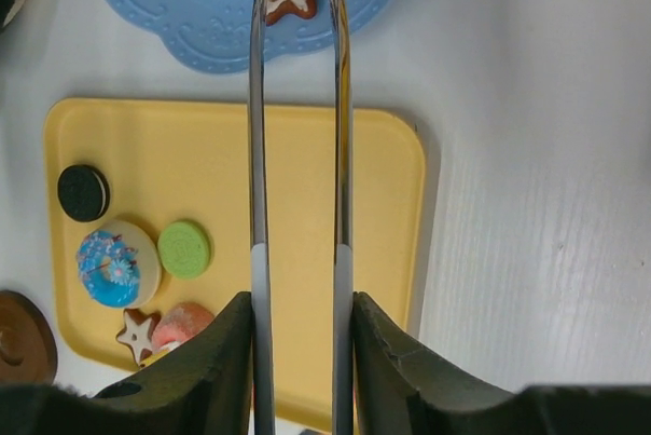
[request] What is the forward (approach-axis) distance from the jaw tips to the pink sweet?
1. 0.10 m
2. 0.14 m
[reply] 1. 0.10 m
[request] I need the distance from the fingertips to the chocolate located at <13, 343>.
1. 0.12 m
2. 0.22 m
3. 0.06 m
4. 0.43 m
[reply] 4. 0.43 m
